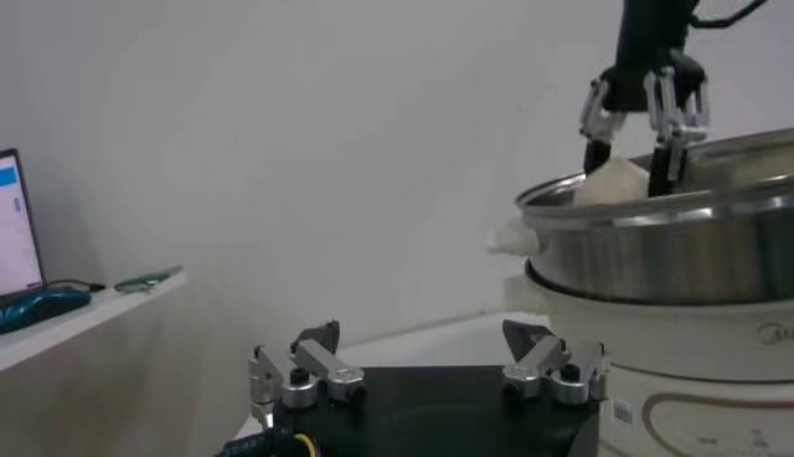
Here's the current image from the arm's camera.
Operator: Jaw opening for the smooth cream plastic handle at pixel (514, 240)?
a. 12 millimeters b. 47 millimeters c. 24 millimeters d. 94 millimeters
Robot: b
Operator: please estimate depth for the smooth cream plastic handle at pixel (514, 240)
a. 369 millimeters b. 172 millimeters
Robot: a
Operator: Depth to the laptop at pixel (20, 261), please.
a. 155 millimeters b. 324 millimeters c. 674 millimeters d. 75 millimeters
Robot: c
